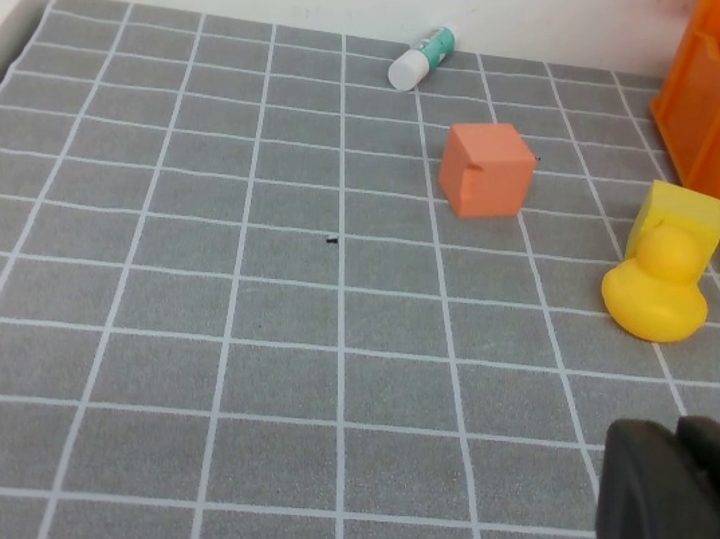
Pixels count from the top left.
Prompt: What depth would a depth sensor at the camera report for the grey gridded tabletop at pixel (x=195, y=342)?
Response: About 350 mm

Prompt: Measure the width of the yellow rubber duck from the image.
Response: About 49 mm

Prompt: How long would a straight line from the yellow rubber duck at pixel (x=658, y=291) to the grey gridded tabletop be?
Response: About 214 mm

